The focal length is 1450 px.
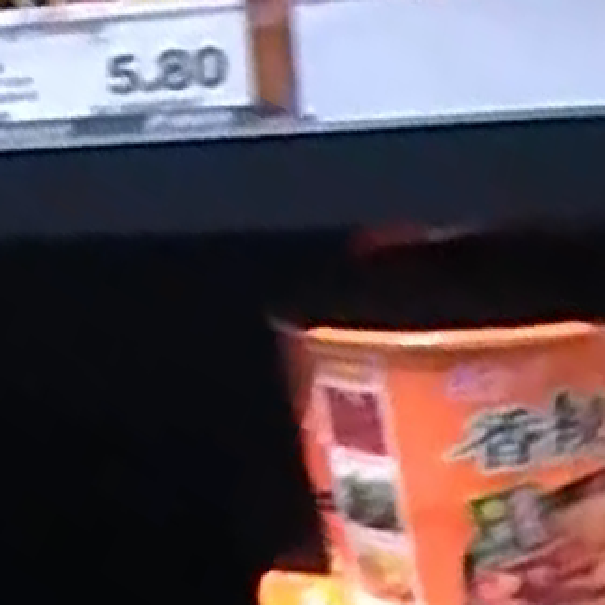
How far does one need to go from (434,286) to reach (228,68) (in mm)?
334

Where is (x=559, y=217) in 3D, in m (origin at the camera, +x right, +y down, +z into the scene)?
(0.104, -0.034, 0.607)

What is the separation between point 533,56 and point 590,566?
0.161m

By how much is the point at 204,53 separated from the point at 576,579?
0.648 ft

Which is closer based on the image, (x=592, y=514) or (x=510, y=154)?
(x=592, y=514)

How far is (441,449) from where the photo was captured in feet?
1.427

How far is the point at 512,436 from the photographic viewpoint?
0.431m

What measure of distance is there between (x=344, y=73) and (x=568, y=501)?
0.145 metres

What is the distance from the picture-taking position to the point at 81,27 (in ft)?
1.399

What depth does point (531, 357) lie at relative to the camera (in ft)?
1.395

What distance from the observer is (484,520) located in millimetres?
442

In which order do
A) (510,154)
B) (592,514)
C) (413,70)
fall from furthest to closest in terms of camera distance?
(510,154)
(592,514)
(413,70)

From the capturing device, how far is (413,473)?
0.441m

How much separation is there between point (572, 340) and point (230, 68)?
0.126 metres

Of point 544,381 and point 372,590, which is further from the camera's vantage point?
point 372,590

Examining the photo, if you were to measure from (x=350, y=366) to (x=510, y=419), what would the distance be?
51mm

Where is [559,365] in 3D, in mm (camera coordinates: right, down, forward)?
(73, 18, 428)

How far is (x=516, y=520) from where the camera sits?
0.441m

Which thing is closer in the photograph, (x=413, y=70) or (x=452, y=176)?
(x=413, y=70)

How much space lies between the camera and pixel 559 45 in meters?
0.400

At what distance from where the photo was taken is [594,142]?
1.898ft

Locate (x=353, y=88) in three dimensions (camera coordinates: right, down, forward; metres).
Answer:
(0.014, -0.060, 0.417)

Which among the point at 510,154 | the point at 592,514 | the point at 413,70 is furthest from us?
the point at 510,154
